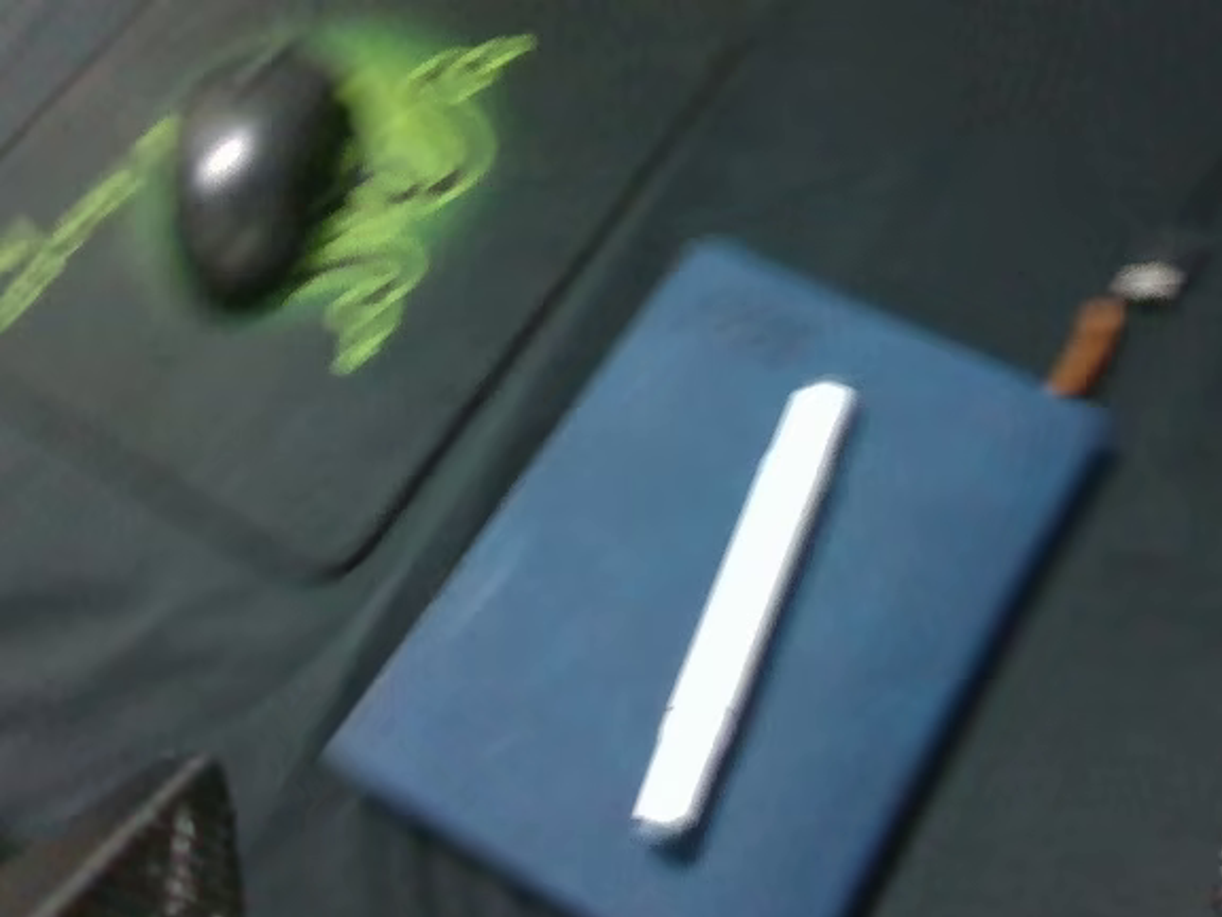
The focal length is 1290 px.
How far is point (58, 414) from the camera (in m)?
0.463
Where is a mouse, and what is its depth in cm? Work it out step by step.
Pixel: (266, 126)
Edges: (264, 54), (264, 300)
Size in the image = 300 - 54 = 246 px
Physical size ≈ 8.9 cm
Depth = focal length × physical size / size in the image = 1290 × 8.9 / 246 = 46.7 cm
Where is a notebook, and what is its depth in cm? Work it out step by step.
Pixel: (501, 731)
Edges: (550, 898), (892, 318)
Size in the image = √((892 - 550)² + (898 - 318)²) = 673 px
Physical size ≈ 21.3 cm
Depth = focal length × physical size / size in the image = 1290 × 21.3 / 673 = 40.8 cm
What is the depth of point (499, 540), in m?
0.408
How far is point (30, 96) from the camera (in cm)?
52.3
